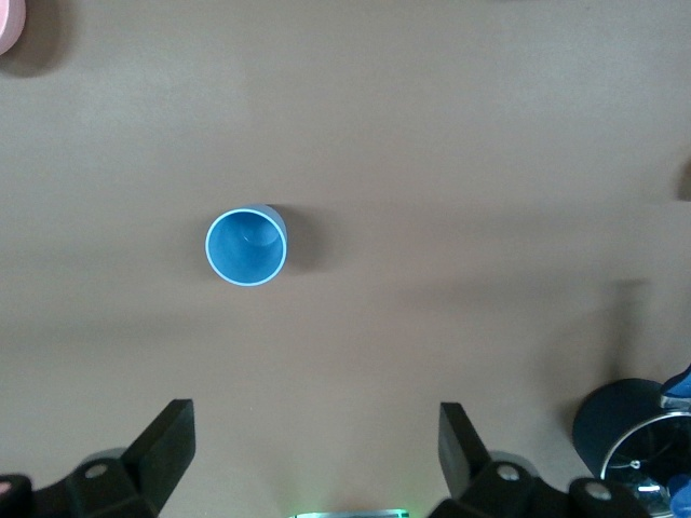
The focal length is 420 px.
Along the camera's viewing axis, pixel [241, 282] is 16.5 in out.
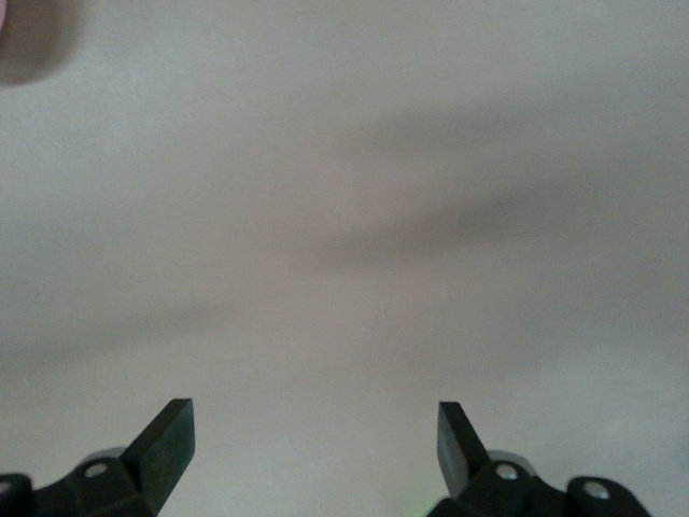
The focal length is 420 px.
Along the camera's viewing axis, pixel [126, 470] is 4.4 in out.
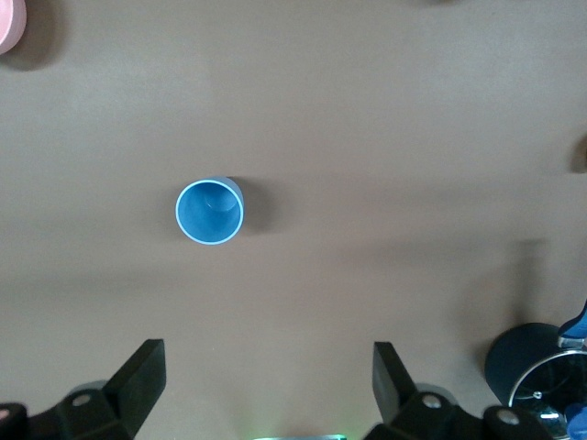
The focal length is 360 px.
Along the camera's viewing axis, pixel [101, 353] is 23.0 in out.
